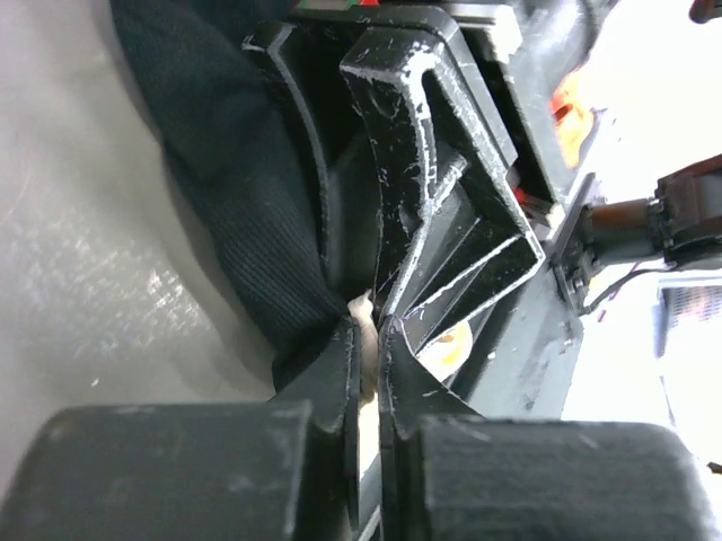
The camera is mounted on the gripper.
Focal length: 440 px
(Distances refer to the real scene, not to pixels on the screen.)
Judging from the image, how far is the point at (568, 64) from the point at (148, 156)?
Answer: 13.4 cm.
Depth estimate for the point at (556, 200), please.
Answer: 14.4 cm.
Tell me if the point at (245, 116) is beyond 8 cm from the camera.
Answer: Yes.
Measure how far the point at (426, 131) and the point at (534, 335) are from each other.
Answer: 28.1 cm.
